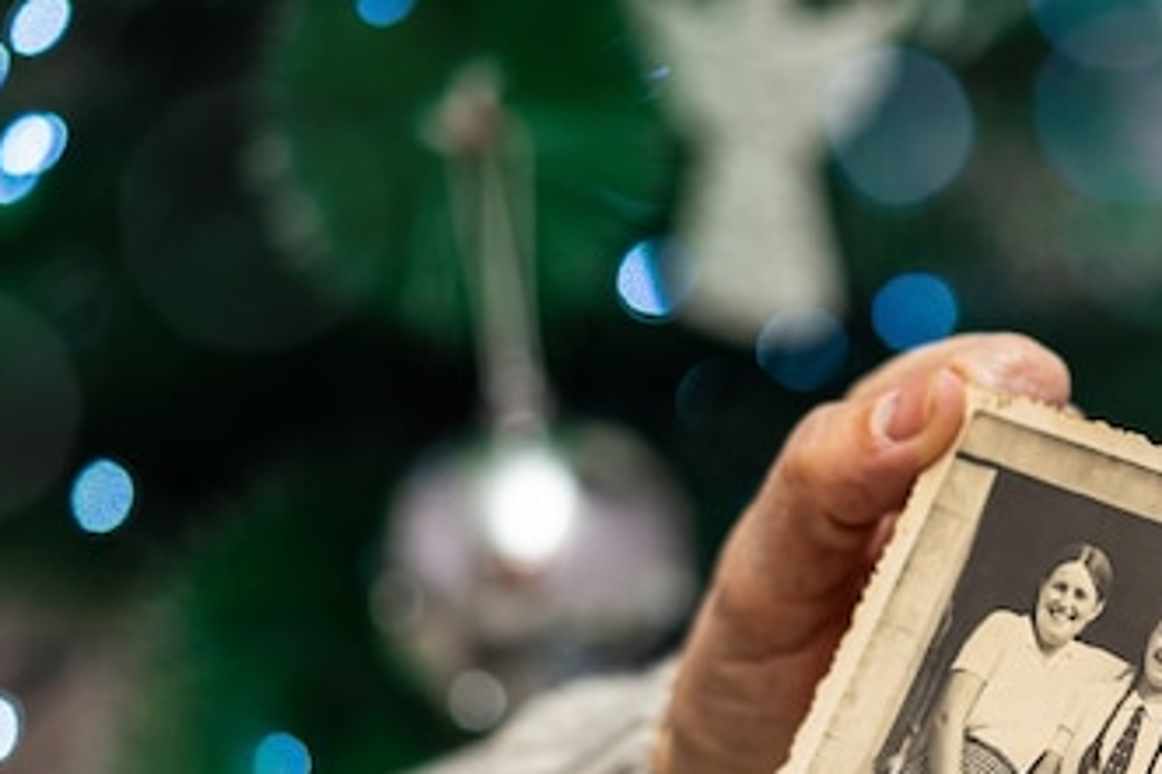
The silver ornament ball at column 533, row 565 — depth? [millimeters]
About 930 mm

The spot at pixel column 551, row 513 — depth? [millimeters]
About 931 mm

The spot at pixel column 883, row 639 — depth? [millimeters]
About 618 mm

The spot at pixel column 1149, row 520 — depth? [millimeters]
About 617 mm

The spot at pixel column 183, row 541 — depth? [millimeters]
About 1047 mm

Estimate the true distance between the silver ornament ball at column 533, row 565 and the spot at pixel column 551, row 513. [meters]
About 0.013 m

